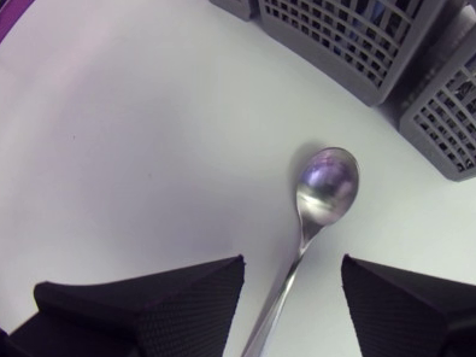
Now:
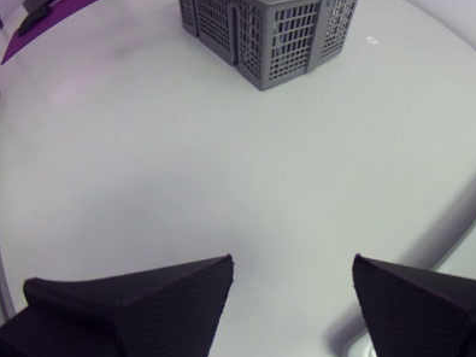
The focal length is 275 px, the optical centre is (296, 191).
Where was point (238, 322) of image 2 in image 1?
out of view
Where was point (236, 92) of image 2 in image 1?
[407, 188]
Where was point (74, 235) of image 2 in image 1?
out of view
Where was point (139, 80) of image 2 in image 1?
[156, 164]
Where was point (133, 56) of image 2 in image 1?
[120, 90]
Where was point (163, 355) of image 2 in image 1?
on the gripper
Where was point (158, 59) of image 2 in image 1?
[181, 95]
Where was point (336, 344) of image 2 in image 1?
out of view
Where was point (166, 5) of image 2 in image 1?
out of view
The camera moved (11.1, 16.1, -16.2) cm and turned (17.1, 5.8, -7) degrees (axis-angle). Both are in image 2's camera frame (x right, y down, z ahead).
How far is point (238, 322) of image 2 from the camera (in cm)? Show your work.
Match in image 1: out of view, so can't triangulate
Depth by eye ≈ 19.9 cm
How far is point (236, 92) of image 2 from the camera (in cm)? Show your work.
Match in image 1: (407, 188)
Lens distortion: too large to triangulate
Depth by eye ≈ 29.9 cm
